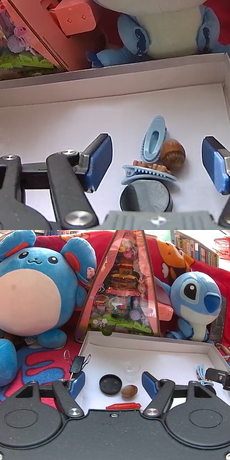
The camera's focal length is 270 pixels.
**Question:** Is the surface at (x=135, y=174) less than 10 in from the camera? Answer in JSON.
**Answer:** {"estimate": true}

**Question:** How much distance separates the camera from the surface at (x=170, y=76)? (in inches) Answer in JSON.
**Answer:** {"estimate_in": 9.3}

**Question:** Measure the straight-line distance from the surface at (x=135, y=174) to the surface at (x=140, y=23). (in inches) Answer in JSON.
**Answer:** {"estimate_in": 5.2}

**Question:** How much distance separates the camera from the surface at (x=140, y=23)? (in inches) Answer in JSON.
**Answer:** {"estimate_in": 9.2}

